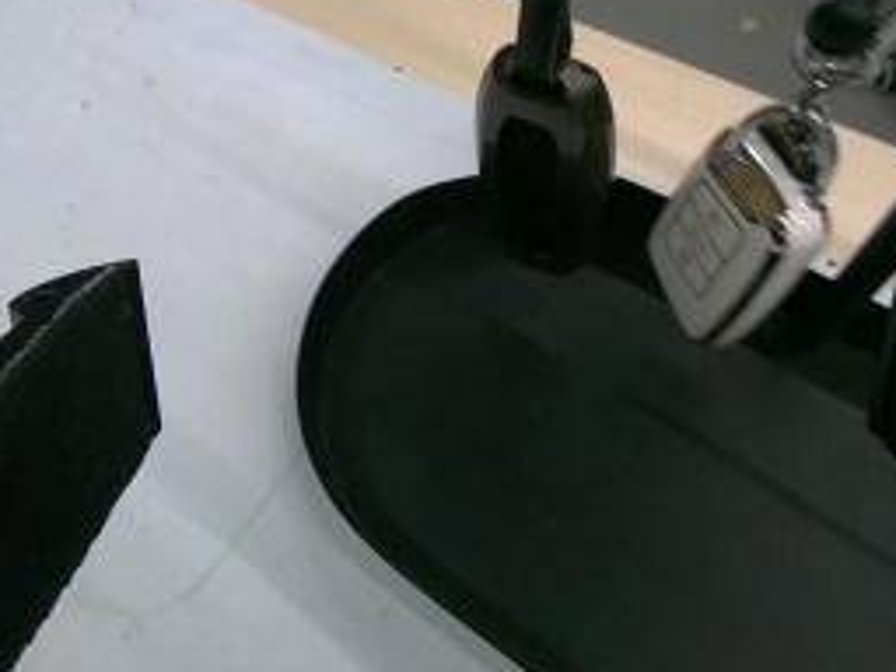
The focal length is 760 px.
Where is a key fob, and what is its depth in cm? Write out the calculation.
Location: (736, 239)
Opposite edges: (690, 172), (796, 278)
Apparent size = √((796 - 690)² + (278 - 172)²) = 150 px
Physical size ≈ 3.7 cm
Distance from the camera = focal length × physical size / apparent size = 760 × 3.7 / 150 = 18.7 cm
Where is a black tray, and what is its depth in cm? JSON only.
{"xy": [635, 491], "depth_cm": 24.9}
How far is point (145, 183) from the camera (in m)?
0.33
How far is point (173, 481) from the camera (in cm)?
26.5
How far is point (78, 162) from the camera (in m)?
0.34
